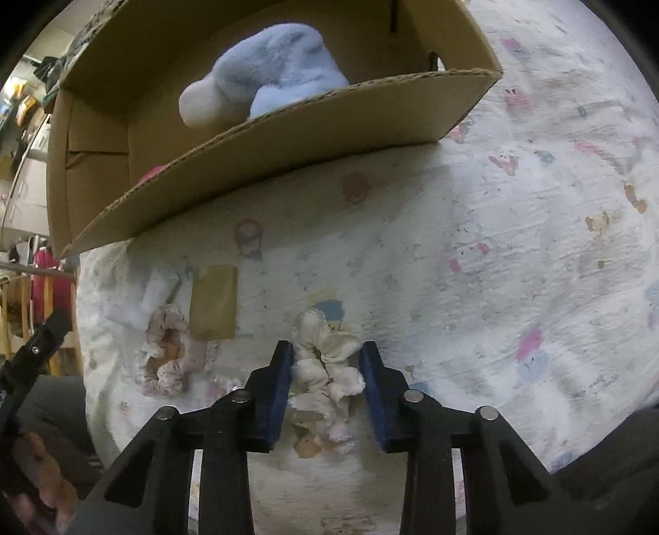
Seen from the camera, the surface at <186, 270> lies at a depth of 16.2 centimeters.
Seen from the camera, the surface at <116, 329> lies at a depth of 18.6 centimeters.
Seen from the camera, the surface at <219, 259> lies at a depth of 15.3 centimeters.
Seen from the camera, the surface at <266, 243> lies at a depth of 14.4 centimeters.
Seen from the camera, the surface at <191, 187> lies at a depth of 10.6 centimeters.
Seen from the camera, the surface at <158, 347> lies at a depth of 15.0 centimeters.
